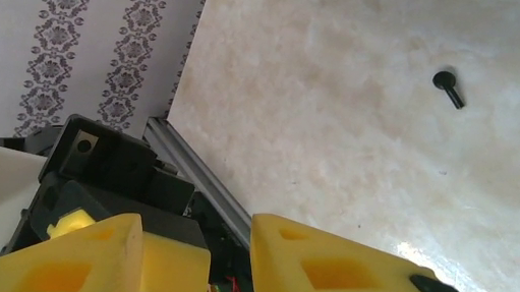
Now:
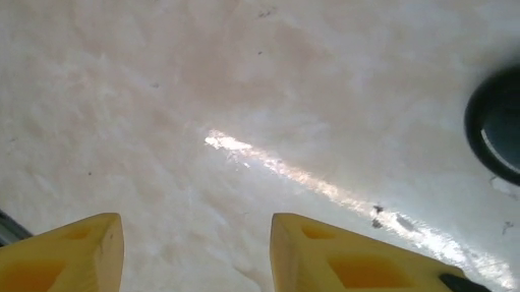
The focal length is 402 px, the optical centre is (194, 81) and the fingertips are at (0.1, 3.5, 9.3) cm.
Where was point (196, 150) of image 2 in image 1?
[472, 233]
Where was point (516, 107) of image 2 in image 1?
out of view
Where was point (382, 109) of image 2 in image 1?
out of view
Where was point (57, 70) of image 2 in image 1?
[351, 141]
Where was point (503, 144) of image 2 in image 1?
out of view
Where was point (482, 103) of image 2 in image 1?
out of view
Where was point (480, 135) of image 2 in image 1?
out of view
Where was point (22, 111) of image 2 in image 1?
[310, 164]
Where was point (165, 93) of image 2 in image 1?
[451, 180]
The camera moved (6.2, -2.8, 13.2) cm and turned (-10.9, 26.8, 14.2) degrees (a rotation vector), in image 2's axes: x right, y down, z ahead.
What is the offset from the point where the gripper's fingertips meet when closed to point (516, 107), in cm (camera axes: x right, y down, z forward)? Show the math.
Match in image 1: out of view, so can't triangulate
Depth by eye ≈ 14.3 cm
Right of the camera = (x - centre x) * depth / focal length = (516 - 194) * 14.3 / 402 = 11.5 cm
Down from the camera = (y - centre y) * depth / focal length = (107 - 81) * 14.3 / 402 = 0.9 cm
From the fingertips = (right, down, depth) - fingertips = (11.5, 0.9, 14.3) - (0.1, 3.5, 9.3) = (11.4, -2.6, 5.0) cm
Would closing now pinch that exact spot? no
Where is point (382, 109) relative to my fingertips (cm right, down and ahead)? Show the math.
Match in image 1: out of view, so can't triangulate
Depth by eye ≈ 18.5 cm
Right of the camera = (x - centre x) * depth / focal length = (382 - 194) * 18.5 / 402 = 8.7 cm
Down from the camera = (y - centre y) * depth / focal length = (109 - 81) * 18.5 / 402 = 1.3 cm
From the fingertips = (right, down, depth) - fingertips = (8.7, 1.3, 18.5) - (0.1, 3.5, 9.3) = (8.6, -2.2, 9.2) cm
Would closing now pinch that exact spot? no
